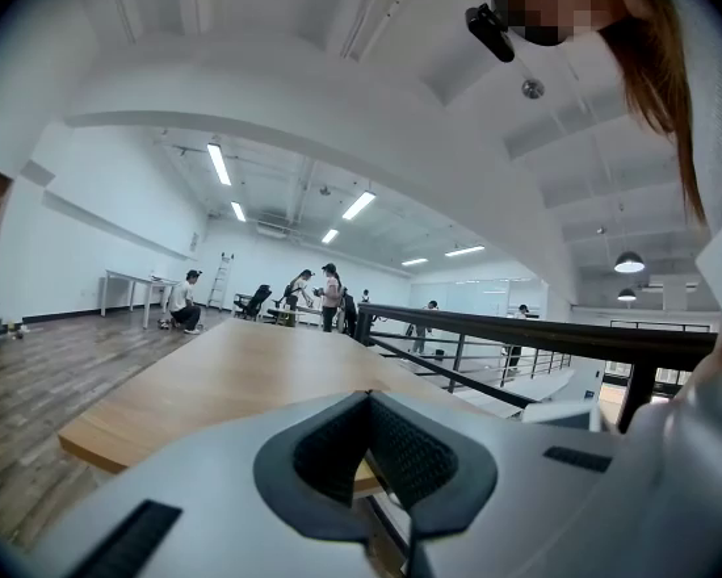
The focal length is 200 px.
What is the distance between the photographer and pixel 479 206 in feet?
7.215

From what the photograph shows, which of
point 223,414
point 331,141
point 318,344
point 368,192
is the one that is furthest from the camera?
point 368,192

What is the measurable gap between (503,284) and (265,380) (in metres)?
6.074

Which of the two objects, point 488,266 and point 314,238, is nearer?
point 488,266

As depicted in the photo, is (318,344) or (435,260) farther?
(435,260)

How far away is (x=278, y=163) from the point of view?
137.74 inches

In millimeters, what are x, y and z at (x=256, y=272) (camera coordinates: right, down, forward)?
(-3280, -531, 5865)

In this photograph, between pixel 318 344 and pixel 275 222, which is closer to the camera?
pixel 318 344

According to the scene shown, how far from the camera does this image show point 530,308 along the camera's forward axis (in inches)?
166.82

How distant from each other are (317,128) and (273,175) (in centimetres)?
320.4

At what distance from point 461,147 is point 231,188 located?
5146mm

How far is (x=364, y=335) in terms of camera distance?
1369 mm

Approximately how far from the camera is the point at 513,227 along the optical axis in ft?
8.449

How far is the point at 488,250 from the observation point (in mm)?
5194

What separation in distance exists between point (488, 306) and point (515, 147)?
398.7cm

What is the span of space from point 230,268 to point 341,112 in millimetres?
5715

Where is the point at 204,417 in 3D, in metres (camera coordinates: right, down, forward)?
(-0.265, 0.211, 0.247)

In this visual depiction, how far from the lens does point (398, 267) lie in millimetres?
6502

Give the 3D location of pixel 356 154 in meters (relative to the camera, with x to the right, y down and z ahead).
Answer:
(-0.047, -1.167, 1.540)

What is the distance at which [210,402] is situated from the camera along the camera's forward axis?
292 millimetres

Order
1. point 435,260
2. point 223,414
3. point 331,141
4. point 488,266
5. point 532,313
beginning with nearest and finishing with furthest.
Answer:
1. point 223,414
2. point 331,141
3. point 532,313
4. point 488,266
5. point 435,260

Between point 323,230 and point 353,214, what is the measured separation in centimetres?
247.5

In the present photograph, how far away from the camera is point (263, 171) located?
3.757m
